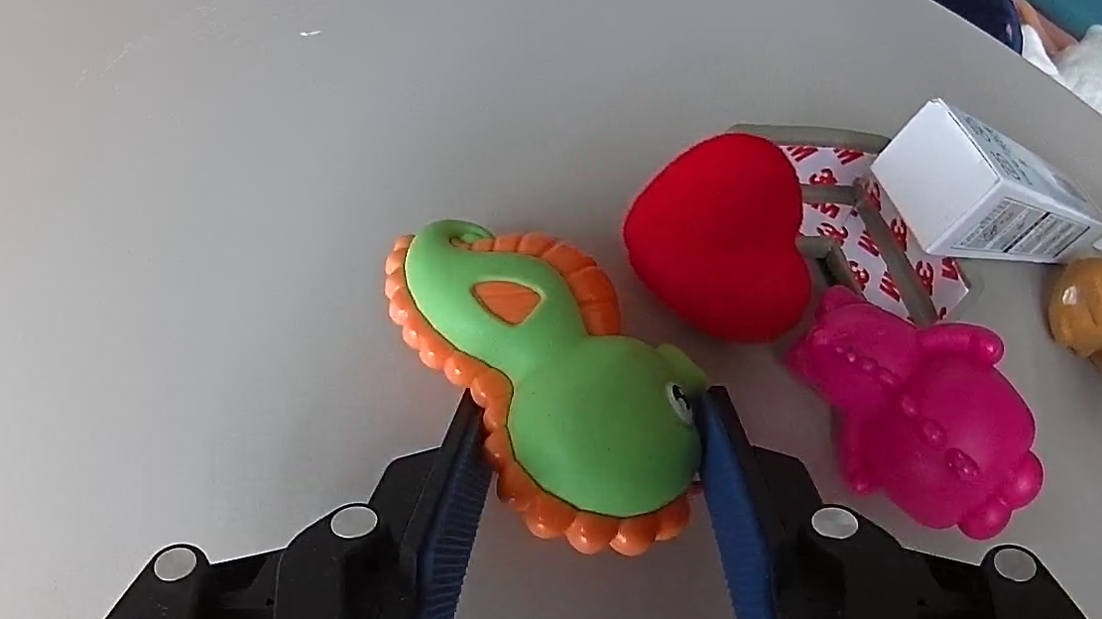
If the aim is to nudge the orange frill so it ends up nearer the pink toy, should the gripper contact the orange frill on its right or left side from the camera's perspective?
left

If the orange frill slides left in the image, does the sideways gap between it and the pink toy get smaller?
no

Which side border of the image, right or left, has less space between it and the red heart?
right

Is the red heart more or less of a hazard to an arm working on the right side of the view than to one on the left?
more

